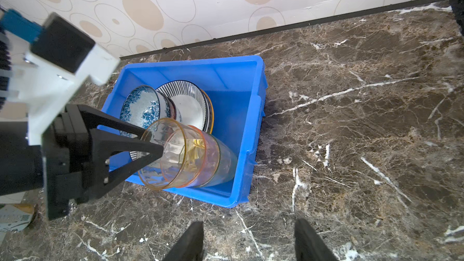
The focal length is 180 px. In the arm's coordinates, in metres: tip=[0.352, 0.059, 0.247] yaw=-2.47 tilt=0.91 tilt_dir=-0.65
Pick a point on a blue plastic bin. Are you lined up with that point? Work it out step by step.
Blue plastic bin: at (231, 78)
Going straight down, the gripper lands at: (289, 215)
Offset right in the picture ≈ -0.091 m
Offset up in the picture ≈ 0.252 m
Picture right, in the arm's axes = (cos(yaw), sin(yaw)) = (cos(-2.47), sin(-2.47)) = (-0.783, -0.622)
Picture up, in the arm's axes = (-sin(yaw), cos(yaw)) = (0.622, -0.783)
Move = offset right * picture right + offset up * picture up = -0.091 * (-0.783, -0.622) + 0.252 * (0.622, -0.783) = (0.228, -0.141) m
Target = tip + move = (0.352, 0.059) + (0.228, -0.141) = (0.580, -0.082) m
Length of the move = sqrt(0.228^2 + (-0.141)^2) = 0.268 m
Lined up (within 0.02 m)? 0.268 >= 0.02, so no
